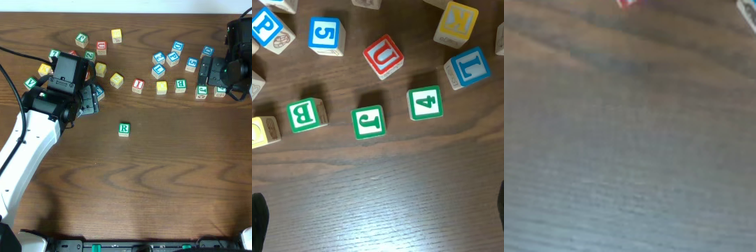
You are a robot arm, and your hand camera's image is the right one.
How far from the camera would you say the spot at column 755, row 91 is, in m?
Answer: Roughly 0.249 m.
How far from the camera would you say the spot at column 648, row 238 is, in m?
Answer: Roughly 0.253 m.
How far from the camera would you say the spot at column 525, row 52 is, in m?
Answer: Roughly 0.255 m.
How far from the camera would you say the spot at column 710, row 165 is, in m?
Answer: Roughly 0.251 m.
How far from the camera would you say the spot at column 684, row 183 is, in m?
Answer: Roughly 0.252 m.
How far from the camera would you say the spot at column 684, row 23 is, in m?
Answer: Roughly 0.250 m.
